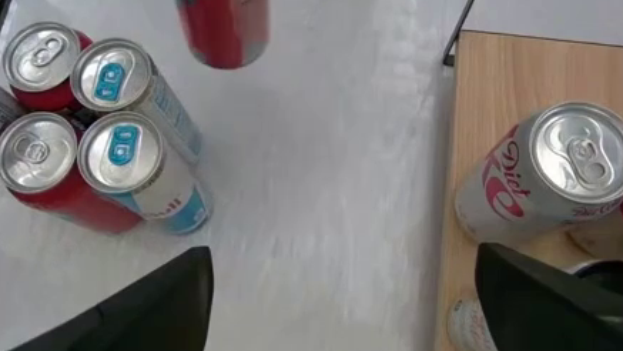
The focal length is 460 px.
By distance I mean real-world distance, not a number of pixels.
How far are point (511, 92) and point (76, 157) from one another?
12.77 inches

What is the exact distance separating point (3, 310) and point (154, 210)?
0.195 m

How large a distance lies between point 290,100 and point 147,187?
7.50 inches

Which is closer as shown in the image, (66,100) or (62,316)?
(66,100)

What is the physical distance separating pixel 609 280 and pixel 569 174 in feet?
0.207

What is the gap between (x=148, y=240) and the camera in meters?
0.392

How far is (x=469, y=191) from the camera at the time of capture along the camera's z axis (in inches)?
12.30

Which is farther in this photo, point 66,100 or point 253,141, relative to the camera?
point 253,141

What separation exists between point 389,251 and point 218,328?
0.507 ft

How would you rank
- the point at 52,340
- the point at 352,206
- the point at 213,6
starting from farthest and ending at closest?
the point at 352,206 > the point at 213,6 > the point at 52,340

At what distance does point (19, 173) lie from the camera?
11.14 inches

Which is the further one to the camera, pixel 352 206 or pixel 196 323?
pixel 352 206

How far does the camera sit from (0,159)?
11.17 inches

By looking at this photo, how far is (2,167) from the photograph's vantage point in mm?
283

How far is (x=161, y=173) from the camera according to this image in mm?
279

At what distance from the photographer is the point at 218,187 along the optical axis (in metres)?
0.406

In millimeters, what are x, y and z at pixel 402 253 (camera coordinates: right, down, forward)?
(76, 65, 385)

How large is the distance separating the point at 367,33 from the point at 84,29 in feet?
0.917

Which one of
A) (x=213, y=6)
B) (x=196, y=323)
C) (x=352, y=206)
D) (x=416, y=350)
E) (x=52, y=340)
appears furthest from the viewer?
(x=352, y=206)

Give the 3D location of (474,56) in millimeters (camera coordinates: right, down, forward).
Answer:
(133, -97, 386)

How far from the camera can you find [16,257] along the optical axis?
0.389 metres

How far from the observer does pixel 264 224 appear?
0.395 m

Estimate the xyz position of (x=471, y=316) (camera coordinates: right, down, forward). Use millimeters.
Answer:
(105, 93, 304)
